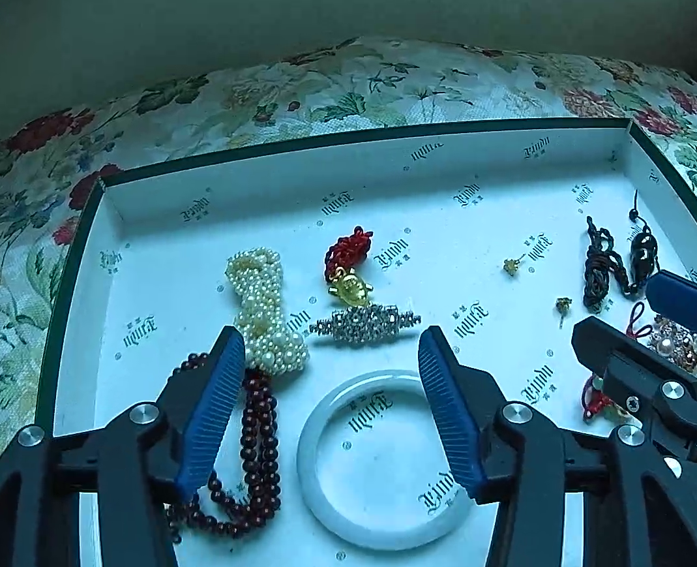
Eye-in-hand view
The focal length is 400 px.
Compute the depth of the shallow green-rimmed box tray at <652, 181> in camera coordinates. No need to be exact. Use a full sentence. The shallow green-rimmed box tray at <652, 181> sits 197 mm from the camera.
How much distance separates the camera from the spot at <35, 173>? No need to be exact. Use a full sentence. Judging by eye, the spot at <35, 173> is 267 mm from the camera.
For this photo, is the spot at <74, 37> or the spot at <326, 227> closer to the camera? Use a full sentence. In the comparison between the spot at <74, 37> and the spot at <326, 227>, the closer to the camera is the spot at <326, 227>.
Can you measure the shallow green-rimmed box tray at <652, 181> to the spot at <35, 173>? No need to be exact. Use a full sentence. A string stretched from the shallow green-rimmed box tray at <652, 181> to the spot at <35, 173> would measure 481 mm.
